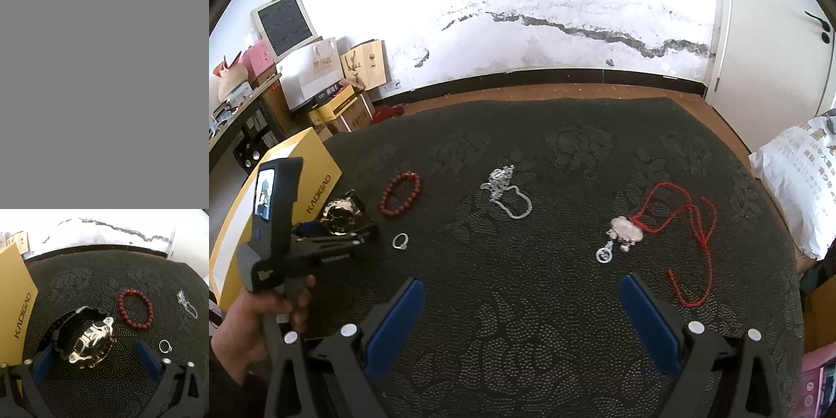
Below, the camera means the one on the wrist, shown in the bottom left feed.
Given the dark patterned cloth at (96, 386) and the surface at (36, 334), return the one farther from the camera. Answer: the surface at (36, 334)
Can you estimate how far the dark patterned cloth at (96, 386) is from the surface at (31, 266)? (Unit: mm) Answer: 339 mm
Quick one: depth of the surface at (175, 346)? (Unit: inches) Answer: 4.5 in
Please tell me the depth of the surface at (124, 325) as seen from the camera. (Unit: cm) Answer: 13.1 cm
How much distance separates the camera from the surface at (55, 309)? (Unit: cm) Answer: 13.8 cm
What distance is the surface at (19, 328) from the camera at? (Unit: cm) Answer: 9.3 cm
